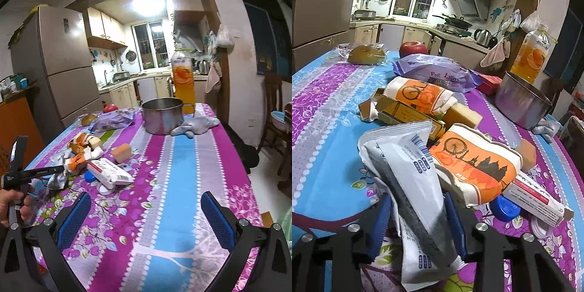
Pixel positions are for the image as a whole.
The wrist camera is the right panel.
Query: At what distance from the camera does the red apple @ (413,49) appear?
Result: 362 millimeters
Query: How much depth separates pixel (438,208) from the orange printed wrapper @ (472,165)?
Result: 46 millimeters
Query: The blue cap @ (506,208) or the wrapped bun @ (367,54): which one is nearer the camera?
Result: the blue cap
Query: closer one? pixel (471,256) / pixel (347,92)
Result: pixel (471,256)
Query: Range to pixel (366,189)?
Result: 134 millimeters
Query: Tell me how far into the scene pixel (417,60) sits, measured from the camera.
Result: 292 millimeters
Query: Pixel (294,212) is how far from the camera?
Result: 89 millimeters
